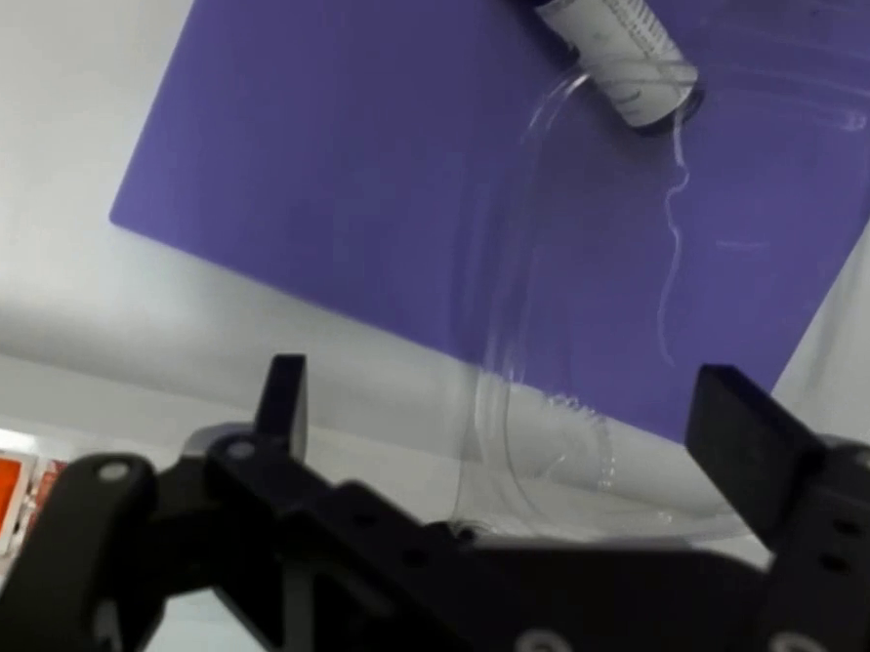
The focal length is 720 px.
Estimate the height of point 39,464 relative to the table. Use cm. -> 3.4
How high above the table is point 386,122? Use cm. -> 0.0
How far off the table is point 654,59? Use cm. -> 3.0
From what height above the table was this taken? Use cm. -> 21.1
